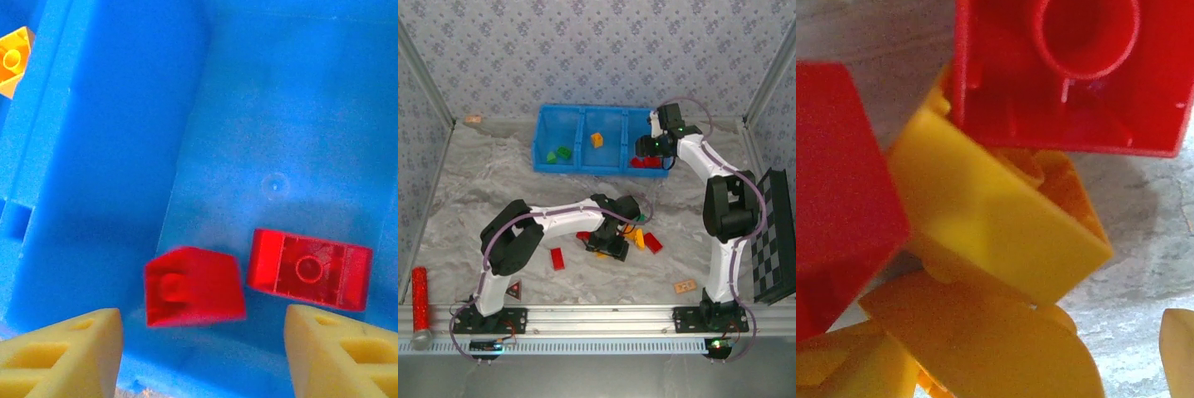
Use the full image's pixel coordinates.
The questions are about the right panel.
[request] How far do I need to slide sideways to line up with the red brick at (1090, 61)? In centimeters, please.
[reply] right: 0.6
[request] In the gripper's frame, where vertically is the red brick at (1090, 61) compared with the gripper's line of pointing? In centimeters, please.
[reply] up: 6.6
